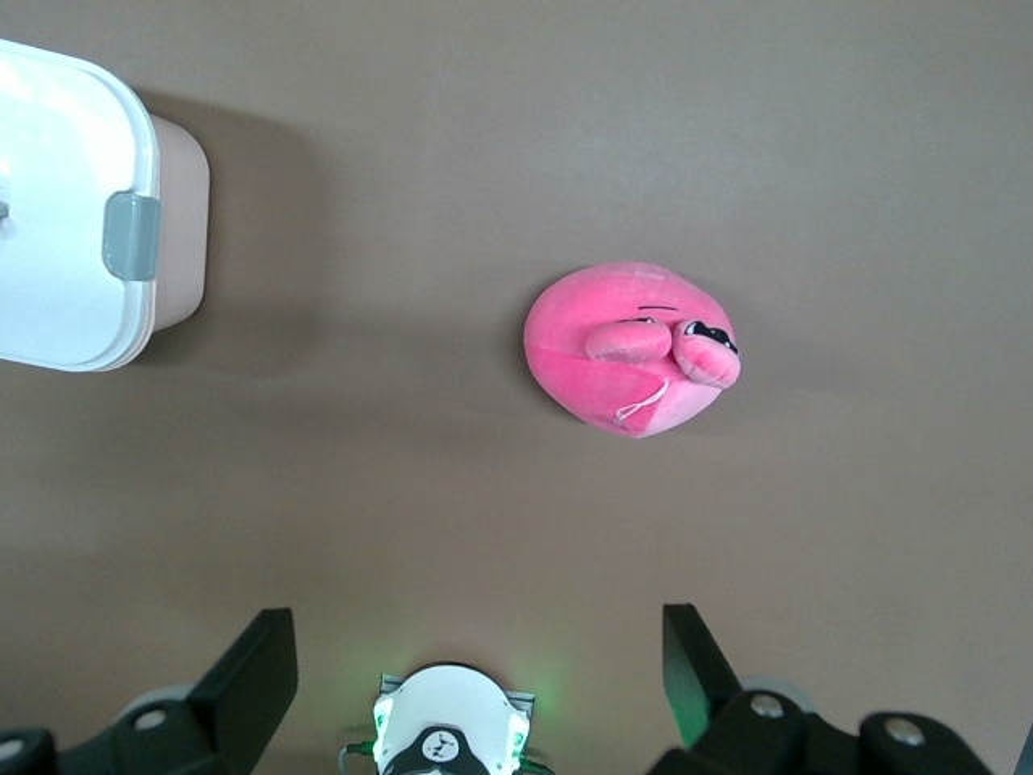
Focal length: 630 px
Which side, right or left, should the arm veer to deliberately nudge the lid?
Left.
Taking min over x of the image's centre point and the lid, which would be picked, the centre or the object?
The object.
